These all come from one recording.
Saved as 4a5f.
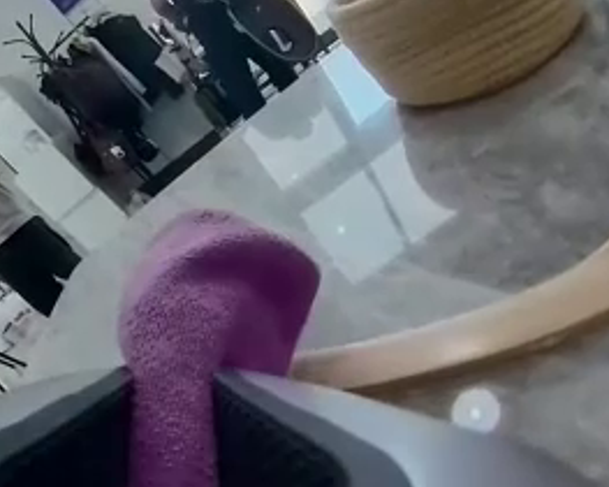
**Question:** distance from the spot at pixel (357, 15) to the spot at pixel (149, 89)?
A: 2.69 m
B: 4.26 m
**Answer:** A: 2.69 m

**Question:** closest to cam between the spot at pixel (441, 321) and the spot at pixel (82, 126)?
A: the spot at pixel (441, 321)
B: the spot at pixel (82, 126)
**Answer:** A: the spot at pixel (441, 321)

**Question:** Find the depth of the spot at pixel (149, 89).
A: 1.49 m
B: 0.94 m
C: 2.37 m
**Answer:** C: 2.37 m

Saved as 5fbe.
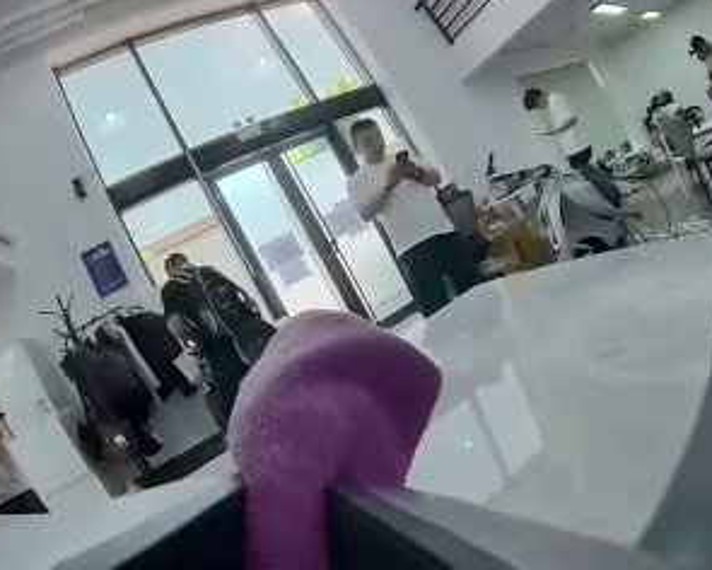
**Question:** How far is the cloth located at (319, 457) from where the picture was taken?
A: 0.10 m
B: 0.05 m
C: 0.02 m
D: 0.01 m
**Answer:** A: 0.10 m

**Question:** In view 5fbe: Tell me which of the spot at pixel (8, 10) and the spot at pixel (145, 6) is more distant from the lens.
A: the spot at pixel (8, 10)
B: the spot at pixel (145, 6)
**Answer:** B: the spot at pixel (145, 6)

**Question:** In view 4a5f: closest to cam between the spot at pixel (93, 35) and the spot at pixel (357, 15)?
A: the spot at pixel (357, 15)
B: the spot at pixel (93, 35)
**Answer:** A: the spot at pixel (357, 15)

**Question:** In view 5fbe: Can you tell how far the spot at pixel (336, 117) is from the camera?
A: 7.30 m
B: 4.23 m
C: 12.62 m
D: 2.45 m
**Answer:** B: 4.23 m

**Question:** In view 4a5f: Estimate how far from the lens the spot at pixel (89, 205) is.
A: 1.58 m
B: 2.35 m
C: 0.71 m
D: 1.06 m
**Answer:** B: 2.35 m

